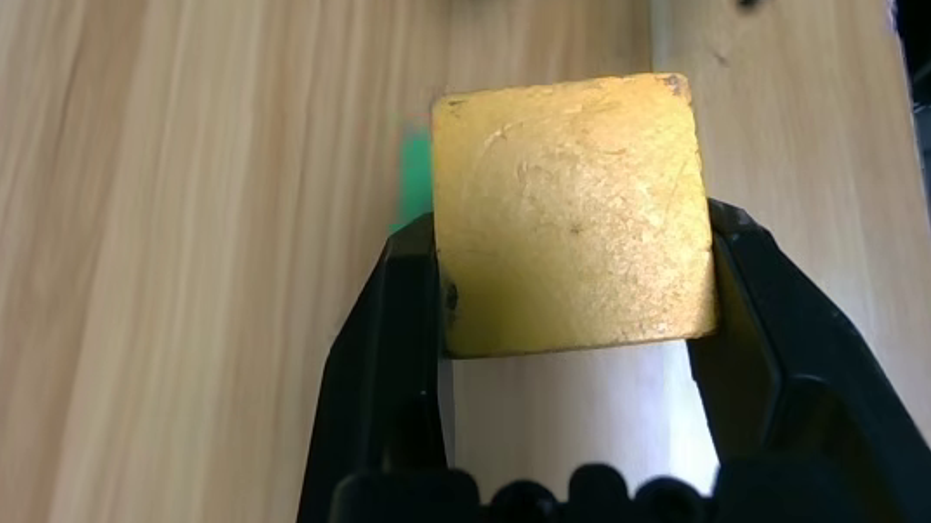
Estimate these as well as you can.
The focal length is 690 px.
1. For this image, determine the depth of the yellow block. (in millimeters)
The distance from the camera to the yellow block is 103 mm.
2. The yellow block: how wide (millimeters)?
To fit around the yellow block, the fingers should spread 41 mm.
